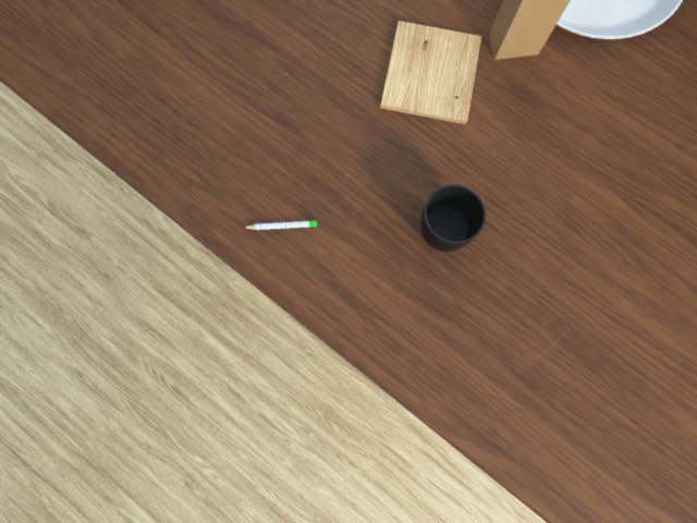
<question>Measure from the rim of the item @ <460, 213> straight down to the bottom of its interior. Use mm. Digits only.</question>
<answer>56</answer>
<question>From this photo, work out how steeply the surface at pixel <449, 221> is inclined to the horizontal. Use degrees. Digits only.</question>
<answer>0</answer>
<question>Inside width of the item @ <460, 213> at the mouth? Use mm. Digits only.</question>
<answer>64</answer>
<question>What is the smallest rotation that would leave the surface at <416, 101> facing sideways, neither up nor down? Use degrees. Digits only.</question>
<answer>90</answer>
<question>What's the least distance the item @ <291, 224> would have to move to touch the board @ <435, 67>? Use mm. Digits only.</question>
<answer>174</answer>
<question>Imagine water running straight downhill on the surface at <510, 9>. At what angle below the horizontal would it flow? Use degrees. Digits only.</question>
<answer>90</answer>
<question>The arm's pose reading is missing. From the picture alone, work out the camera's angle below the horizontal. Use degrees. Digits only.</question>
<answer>77</answer>
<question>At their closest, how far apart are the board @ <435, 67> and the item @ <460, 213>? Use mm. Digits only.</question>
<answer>111</answer>
